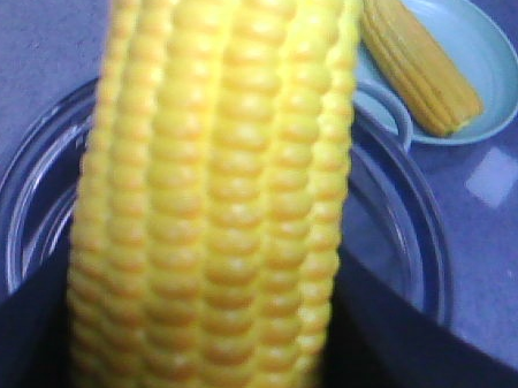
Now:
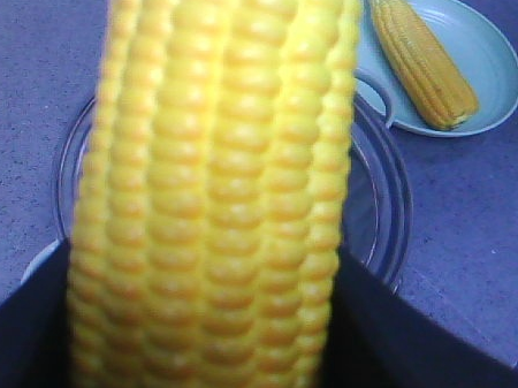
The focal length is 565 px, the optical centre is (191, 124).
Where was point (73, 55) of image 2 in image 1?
out of view
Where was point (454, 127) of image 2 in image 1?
[455, 133]
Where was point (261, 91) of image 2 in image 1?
moved
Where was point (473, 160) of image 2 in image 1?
[477, 169]
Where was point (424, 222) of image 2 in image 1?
hidden
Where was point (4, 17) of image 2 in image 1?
out of view
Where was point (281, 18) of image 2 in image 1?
moved
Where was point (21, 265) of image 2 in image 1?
out of view
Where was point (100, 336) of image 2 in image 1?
moved
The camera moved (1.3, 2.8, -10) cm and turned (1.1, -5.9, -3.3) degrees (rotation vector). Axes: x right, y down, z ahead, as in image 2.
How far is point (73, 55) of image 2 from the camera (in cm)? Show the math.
In image 1: out of view, so can't triangulate
Depth: about 58.7 cm
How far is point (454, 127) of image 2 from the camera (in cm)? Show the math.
In image 1: (455, 133)
Lens distortion: small
Corrected for the turn = (455, 133) rotated by (-1.1, 5.9, 3.3) degrees = (529, 162)
Shift in x = 529 - 454 = 75 px
Pixels from centre = 529 - 191 = 338 px
Depth = (focal length * move right - pixels from centre * move ahead) / shift = (565 * 1.3 - 338 * (-10)) / 75 = (734.5 - (-3380)) / 75 = 4114.5 / 75 = 54.9 cm
